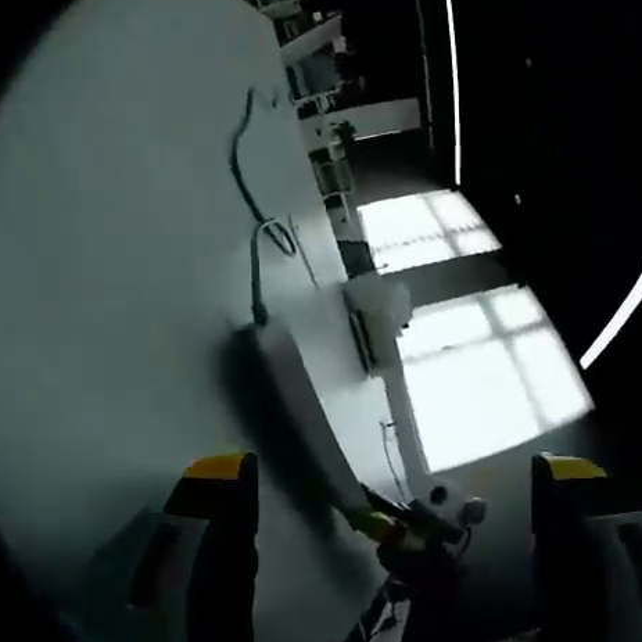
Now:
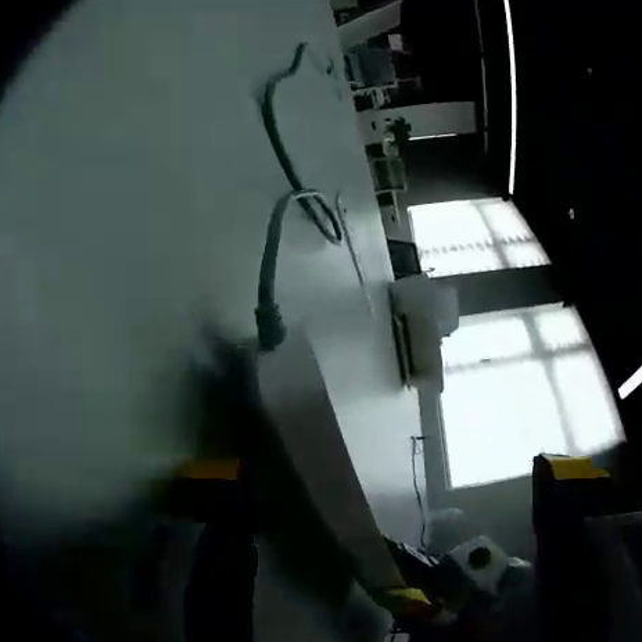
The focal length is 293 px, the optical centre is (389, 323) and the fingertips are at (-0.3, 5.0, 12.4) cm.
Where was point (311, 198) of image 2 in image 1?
[271, 225]
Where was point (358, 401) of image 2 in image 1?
[329, 394]
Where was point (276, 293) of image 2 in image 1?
[262, 293]
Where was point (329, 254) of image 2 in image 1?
[287, 265]
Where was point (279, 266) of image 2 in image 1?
[261, 272]
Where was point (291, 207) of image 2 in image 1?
[260, 235]
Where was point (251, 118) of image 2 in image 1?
[225, 174]
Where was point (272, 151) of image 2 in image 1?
[240, 195]
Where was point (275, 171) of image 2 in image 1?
[242, 209]
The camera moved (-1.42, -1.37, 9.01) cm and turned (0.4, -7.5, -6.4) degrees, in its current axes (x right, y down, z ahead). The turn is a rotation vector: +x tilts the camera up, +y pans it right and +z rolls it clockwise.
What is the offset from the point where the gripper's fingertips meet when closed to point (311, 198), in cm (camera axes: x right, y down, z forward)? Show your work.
In image 1: (271, 225)
Lens distortion: too large to triangulate
Depth ~ 26.1 cm
Right of the camera ~ -7.7 cm
Down from the camera ~ -12.2 cm
From the fingertips = (right, down, depth) - fingertips = (-7.7, -12.2, 26.1) - (-0.3, 5.0, 12.4) = (-7.4, -17.2, 13.7) cm
Between the fingers? no
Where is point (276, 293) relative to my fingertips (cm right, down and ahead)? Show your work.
In image 1: (262, 293)
Lens distortion: too large to triangulate
Depth ~ 17.8 cm
Right of the camera ~ -7.3 cm
Down from the camera ~ -1.9 cm
From the fingertips = (right, down, depth) - fingertips = (-7.3, -1.9, 17.8) - (-0.3, 5.0, 12.4) = (-7.0, -6.9, 5.4) cm
Between the fingers? no
